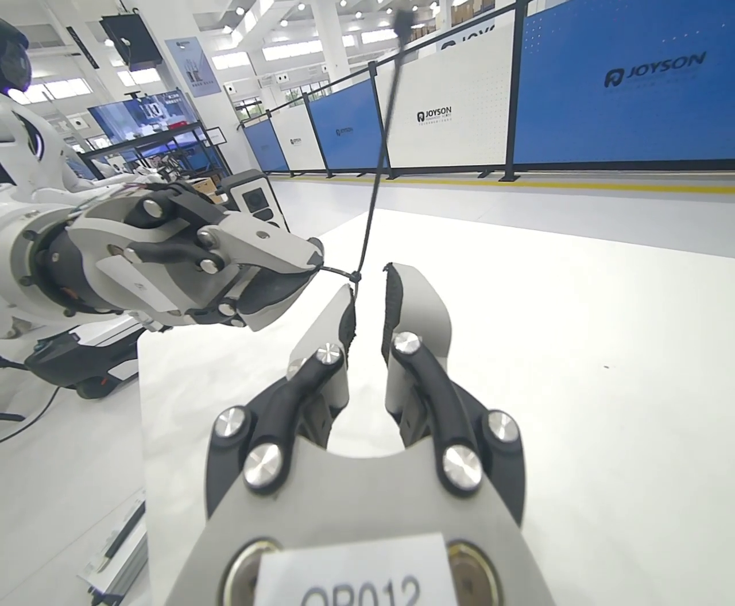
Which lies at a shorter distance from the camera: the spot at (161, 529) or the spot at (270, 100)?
the spot at (161, 529)
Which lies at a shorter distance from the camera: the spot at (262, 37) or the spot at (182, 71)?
the spot at (182, 71)
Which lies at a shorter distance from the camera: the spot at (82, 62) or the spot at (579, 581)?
the spot at (579, 581)
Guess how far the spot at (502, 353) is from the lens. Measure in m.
approx. 0.26 m
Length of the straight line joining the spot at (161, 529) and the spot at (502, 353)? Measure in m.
approx. 0.33 m
